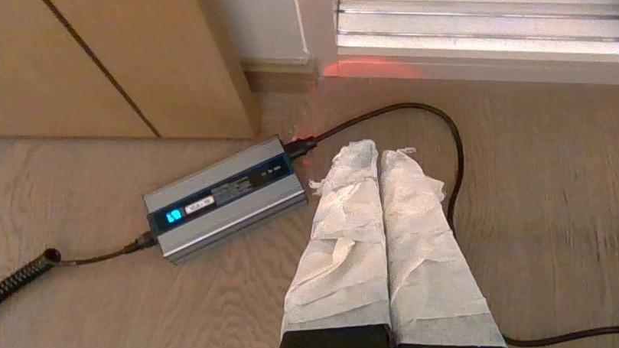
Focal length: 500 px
### Not the pixel distance, the real one: how far is the point at (272, 112) from the point at (548, 271)?
0.503 metres

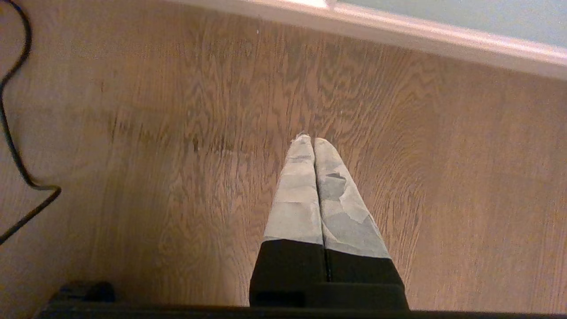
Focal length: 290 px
### Not the pixel distance, the real one: how far is the point at (37, 181) from the point at (112, 233)?
0.188 metres

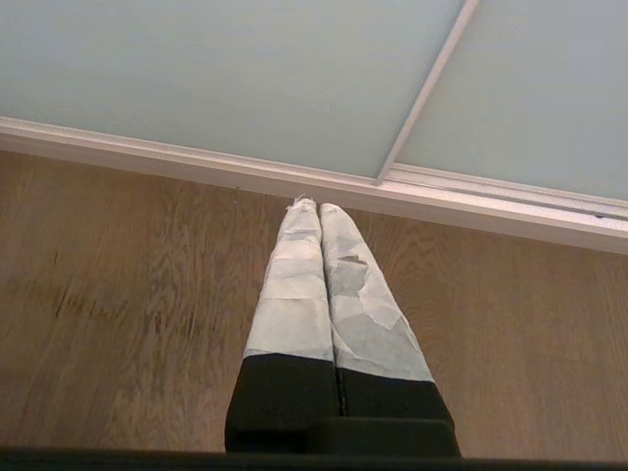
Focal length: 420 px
### Not the pixel distance, the real one: how far is the point at (171, 443) from the point at (175, 275)?
0.277 metres

